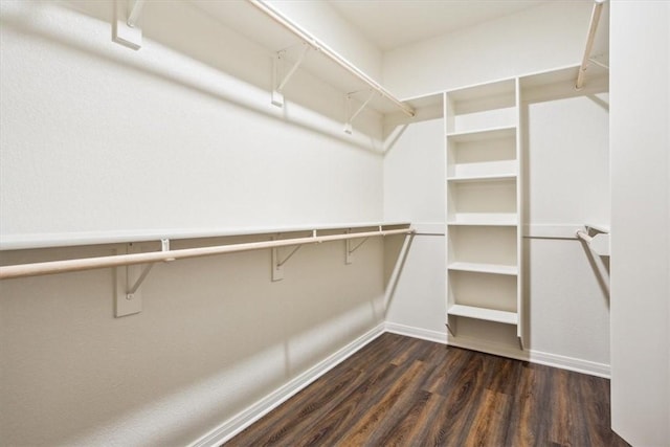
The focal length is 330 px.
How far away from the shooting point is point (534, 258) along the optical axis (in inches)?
93.7

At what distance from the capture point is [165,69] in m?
1.35

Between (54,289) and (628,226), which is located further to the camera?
(628,226)

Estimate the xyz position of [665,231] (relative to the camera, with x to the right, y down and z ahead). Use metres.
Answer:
(1.17, 0.03, 1.16)

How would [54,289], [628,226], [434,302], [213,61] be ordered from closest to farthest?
[54,289] < [628,226] < [213,61] < [434,302]

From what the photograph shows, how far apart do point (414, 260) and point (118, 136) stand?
7.69ft

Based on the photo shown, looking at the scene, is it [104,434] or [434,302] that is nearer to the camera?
[104,434]

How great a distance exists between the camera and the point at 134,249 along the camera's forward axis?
45.5 inches

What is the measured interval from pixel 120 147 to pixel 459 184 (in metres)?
2.30

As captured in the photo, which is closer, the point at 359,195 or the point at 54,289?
the point at 54,289

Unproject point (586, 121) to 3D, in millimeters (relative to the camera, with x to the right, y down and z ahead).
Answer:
(1702, -687, 2221)

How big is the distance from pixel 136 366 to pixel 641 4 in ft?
7.61

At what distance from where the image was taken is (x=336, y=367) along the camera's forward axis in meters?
2.25

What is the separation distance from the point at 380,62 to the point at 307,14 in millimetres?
1095

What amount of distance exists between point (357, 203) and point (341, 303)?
79 centimetres

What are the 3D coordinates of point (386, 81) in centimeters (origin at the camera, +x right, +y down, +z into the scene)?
(48, -131, 302)

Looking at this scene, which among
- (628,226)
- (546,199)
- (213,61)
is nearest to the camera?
(628,226)

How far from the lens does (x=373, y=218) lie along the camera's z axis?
2.86 meters

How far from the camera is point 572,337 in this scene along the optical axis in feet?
7.42

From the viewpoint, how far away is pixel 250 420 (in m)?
1.67

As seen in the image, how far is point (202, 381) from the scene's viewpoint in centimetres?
146

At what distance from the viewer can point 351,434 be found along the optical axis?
160 cm

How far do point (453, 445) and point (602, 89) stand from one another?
2.37m
